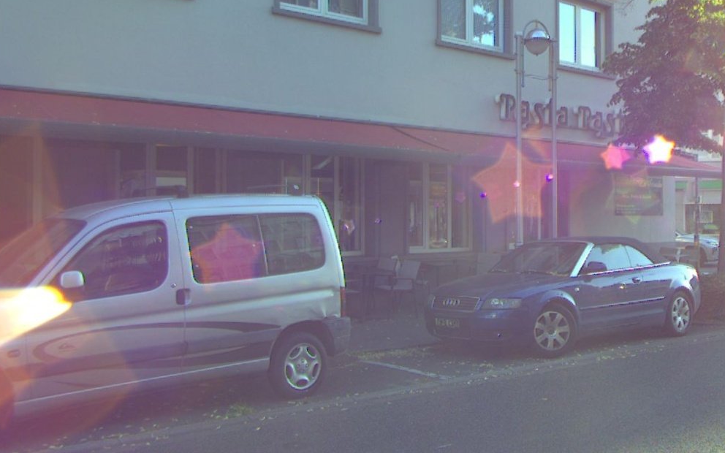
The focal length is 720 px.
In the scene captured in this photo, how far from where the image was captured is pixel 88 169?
9.81 meters

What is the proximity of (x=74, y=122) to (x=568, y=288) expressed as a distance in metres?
5.81

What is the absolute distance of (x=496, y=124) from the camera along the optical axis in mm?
14154

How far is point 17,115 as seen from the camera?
7538mm

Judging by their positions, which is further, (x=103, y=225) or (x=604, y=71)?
(x=604, y=71)

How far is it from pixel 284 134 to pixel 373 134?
206 centimetres

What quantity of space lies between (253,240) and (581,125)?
37.2 ft

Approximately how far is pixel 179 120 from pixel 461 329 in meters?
4.24

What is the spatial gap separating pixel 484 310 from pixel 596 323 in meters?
1.68

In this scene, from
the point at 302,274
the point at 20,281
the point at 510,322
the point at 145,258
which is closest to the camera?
the point at 20,281

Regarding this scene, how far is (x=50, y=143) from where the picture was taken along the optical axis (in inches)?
375

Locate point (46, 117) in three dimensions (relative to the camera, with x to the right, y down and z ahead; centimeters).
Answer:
(-326, -109, 766)

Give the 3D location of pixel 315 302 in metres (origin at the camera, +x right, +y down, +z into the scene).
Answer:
(-0.42, 0.66, 6.58)

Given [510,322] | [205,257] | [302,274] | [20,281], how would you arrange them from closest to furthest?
[20,281] < [302,274] < [205,257] < [510,322]

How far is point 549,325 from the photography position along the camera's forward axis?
323 inches

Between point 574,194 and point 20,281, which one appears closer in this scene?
point 20,281

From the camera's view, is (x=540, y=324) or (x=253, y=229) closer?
(x=253, y=229)

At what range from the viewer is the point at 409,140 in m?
11.1

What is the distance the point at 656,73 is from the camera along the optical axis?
42.2 ft

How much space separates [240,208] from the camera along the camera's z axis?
6245 millimetres

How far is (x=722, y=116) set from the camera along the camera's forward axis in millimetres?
11225

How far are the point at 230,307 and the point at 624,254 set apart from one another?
5.96 m

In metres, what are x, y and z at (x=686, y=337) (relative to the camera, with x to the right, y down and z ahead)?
(4.24, 1.40, 9.20)
